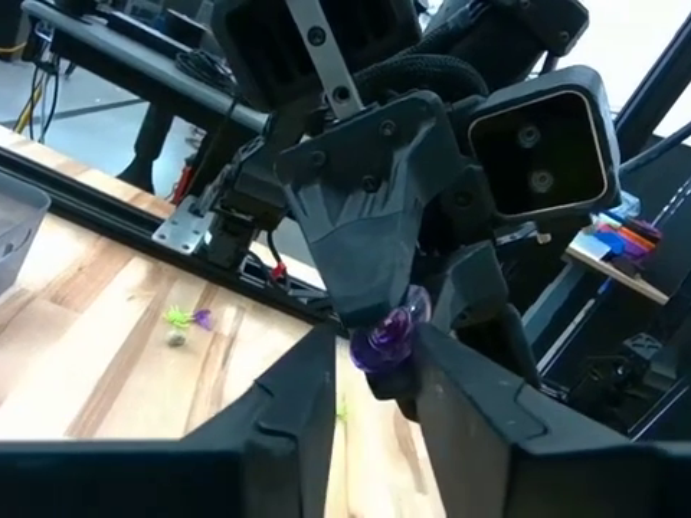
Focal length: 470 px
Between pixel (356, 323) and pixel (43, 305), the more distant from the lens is pixel (43, 305).
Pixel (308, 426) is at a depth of 6 cm.
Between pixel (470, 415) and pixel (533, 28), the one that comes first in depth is pixel (470, 415).
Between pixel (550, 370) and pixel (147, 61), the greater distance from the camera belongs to pixel (550, 370).
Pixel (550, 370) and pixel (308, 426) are 305 cm apart.
